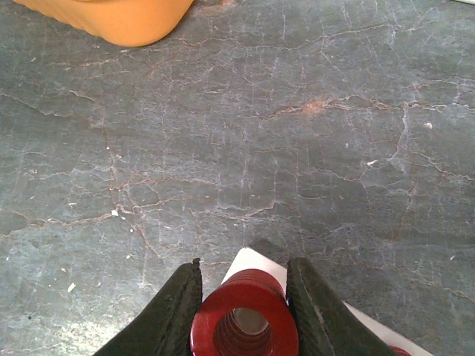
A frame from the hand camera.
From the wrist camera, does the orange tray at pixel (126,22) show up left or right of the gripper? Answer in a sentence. For alignment with the orange tray at pixel (126,22), the direction of travel is left.
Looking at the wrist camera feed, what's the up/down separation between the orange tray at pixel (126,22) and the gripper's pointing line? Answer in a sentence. Seen from the wrist camera, the orange tray at pixel (126,22) sits off the gripper axis vertically, at 7.8 centimetres up.
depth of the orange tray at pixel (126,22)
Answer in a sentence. The range from the camera to the orange tray at pixel (126,22) is 18.9 centimetres.
